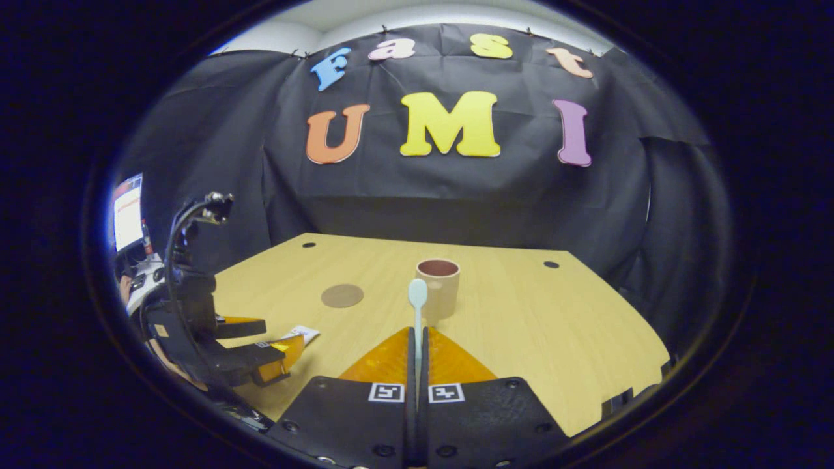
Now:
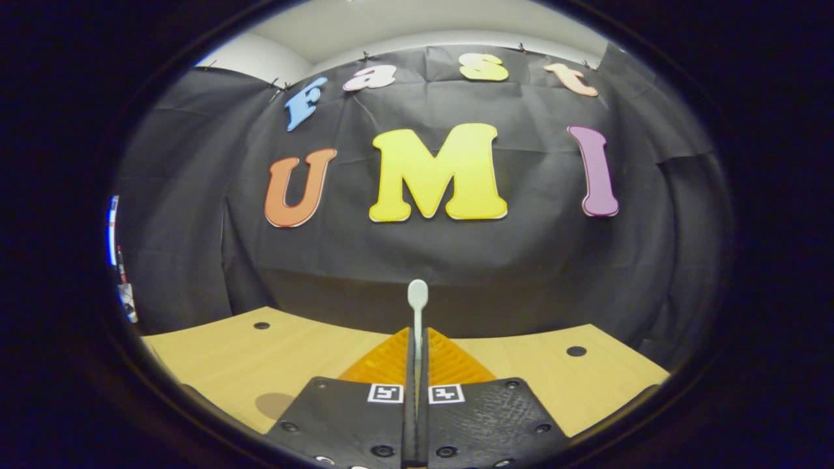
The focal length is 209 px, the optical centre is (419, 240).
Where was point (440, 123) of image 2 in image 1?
[454, 89]
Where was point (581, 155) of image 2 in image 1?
[561, 120]
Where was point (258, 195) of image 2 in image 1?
[298, 141]
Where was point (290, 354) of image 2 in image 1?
[340, 254]
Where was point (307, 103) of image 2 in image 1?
[335, 68]
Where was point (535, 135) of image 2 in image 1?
[528, 103]
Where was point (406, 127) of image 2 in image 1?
[427, 91]
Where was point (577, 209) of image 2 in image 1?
[553, 157]
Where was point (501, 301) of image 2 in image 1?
[494, 215]
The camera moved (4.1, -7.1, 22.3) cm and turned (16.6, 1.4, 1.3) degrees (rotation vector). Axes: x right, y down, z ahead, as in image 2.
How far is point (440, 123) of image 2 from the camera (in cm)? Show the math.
Same point in image 1: (454, 89)
Lens distortion: too large to triangulate
Depth ≈ 51.5 cm
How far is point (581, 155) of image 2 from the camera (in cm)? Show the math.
Same point in image 1: (561, 120)
Lens distortion: too large to triangulate
Depth ≈ 39.5 cm
